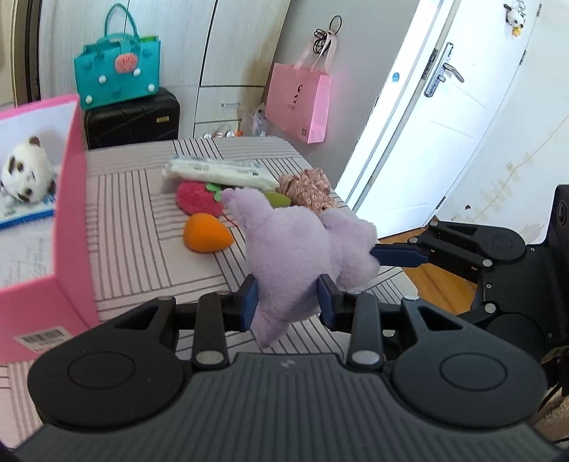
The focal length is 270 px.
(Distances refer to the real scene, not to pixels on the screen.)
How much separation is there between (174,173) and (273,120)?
831 millimetres

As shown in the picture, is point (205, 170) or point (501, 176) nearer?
point (205, 170)

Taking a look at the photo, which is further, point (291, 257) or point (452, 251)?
point (452, 251)

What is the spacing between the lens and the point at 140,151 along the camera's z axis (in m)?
0.351

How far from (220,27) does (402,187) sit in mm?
1021

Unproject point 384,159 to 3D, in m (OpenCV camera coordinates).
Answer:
(0.350, -0.219, 0.889)

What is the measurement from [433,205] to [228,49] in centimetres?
136.6

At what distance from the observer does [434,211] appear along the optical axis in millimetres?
1495

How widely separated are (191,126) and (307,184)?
3.238 feet

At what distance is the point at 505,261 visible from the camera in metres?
0.135

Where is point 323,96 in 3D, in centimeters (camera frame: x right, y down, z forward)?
(12.3, -41.7, 81.2)

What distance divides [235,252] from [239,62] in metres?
1.033

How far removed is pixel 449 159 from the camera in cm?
109.9

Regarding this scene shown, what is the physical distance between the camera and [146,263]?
9.19 inches

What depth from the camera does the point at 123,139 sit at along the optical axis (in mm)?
732

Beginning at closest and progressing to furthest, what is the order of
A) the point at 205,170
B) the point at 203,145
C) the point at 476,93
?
the point at 205,170 < the point at 203,145 < the point at 476,93

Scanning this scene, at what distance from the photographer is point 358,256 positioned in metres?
0.166

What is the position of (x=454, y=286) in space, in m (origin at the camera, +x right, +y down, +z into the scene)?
(0.994, 0.388, 1.307)

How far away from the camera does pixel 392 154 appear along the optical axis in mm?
875

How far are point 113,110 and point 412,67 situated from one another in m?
0.939

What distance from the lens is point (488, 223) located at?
1.224 meters

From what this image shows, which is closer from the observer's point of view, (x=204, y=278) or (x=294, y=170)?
(x=204, y=278)

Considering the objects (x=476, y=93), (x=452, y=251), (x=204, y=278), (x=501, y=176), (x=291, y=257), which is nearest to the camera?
(x=291, y=257)
